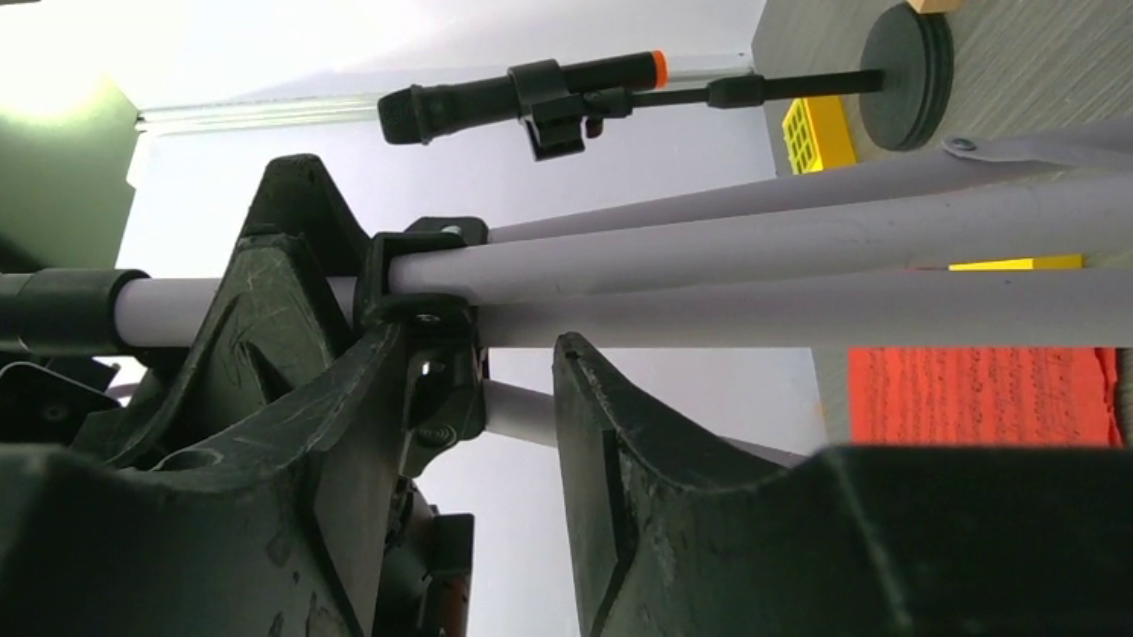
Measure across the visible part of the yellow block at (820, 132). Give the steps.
Actual size: about 6.3 cm
Edge pixels: (785, 140), (846, 127)
Size in the image = sqrt((846 - 785)^2 + (140 - 127)^2) = 62 px
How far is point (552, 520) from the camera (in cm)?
76.7
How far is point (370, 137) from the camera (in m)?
1.001
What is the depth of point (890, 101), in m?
0.495
